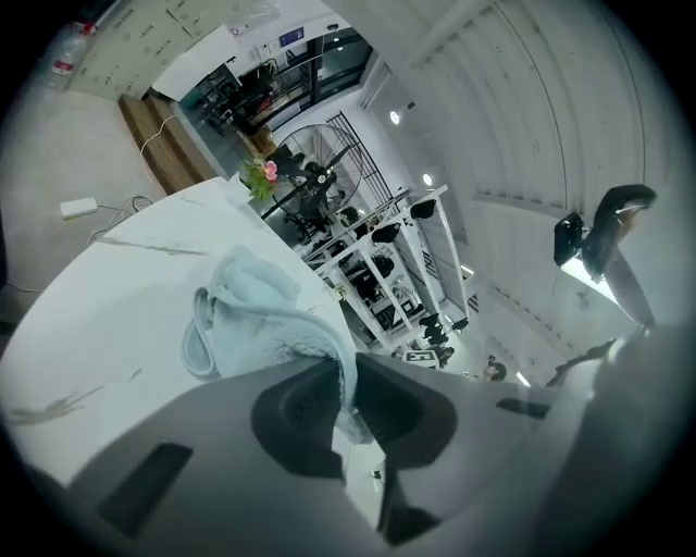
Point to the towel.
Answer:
(256, 310)

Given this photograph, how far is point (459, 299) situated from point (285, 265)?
2.438m

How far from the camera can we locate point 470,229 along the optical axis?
215.0cm

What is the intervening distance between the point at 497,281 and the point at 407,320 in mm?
2183

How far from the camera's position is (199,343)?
0.139 metres

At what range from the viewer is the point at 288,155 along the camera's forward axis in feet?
3.283

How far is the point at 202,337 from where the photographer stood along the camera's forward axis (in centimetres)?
14.3

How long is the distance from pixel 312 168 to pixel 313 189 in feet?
0.596

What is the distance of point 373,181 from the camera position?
6542mm

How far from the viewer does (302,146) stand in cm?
99.0

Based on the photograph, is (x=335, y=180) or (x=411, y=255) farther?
(x=411, y=255)

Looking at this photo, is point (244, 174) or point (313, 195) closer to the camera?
point (244, 174)

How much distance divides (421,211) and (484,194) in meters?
1.409

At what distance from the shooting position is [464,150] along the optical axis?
5.060 ft

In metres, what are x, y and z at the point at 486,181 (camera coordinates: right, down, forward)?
(1.796, -1.200, 1.566)

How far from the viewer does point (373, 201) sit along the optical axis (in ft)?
22.631

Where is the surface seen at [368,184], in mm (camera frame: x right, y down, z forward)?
(904, -3887, 6566)

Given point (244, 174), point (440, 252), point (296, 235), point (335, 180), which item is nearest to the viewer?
point (244, 174)
